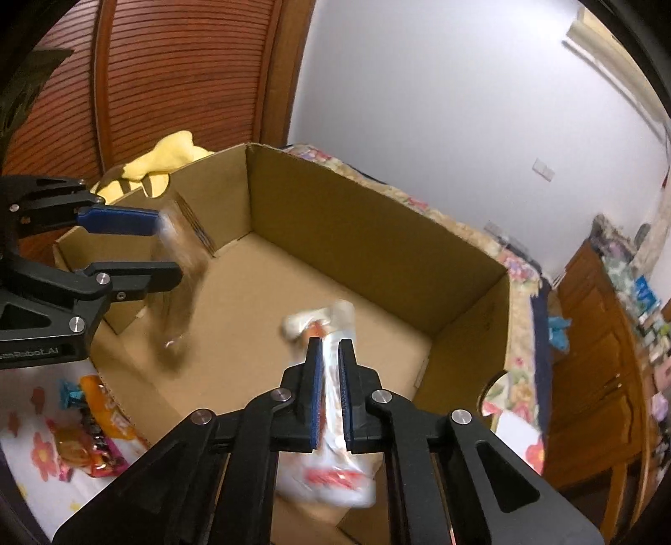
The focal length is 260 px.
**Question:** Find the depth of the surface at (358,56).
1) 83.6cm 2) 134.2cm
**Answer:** 2) 134.2cm

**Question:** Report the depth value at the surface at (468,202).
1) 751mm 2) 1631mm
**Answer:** 2) 1631mm

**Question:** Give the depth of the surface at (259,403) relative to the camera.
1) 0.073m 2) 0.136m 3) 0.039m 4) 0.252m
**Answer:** 1) 0.073m

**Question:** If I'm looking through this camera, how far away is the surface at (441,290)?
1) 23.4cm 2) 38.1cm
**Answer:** 1) 23.4cm

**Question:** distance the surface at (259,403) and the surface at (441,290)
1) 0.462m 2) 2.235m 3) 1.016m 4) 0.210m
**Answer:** 4) 0.210m

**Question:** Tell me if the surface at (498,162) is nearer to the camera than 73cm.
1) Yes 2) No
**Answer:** 2) No

